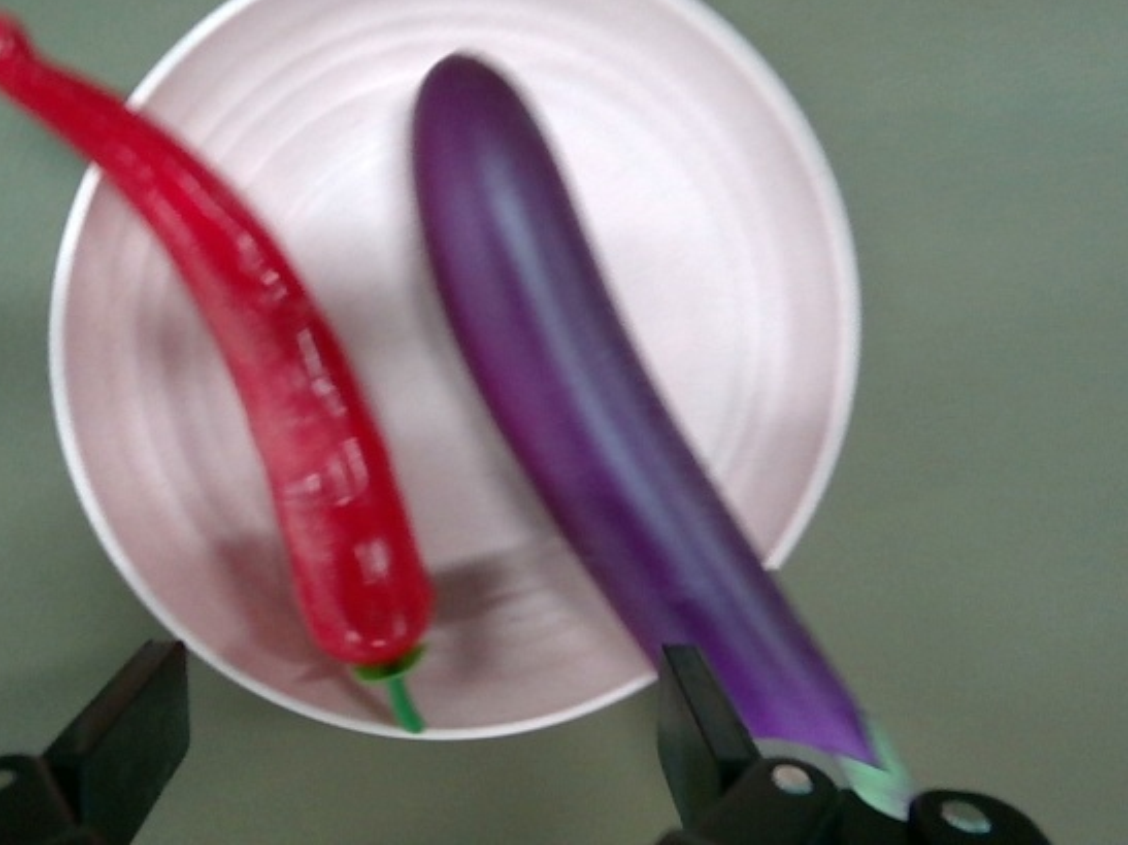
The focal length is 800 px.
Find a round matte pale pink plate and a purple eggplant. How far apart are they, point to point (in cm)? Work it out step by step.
Round matte pale pink plate: at (691, 159), depth: about 21.0 cm
Purple eggplant: at (582, 417), depth: about 17.5 cm
Difference in the image plane: about 7.3 cm
Depth difference = 21.0 - 17.5 = 3.5 cm
Straight-line distance = sqrt(difference in the image plane^2 + depth difference^2) = sqrt(7.3^2 + 3.5^2) = 8.1 cm
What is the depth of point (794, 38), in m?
0.225
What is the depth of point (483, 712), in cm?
20.9
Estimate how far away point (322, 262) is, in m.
0.202
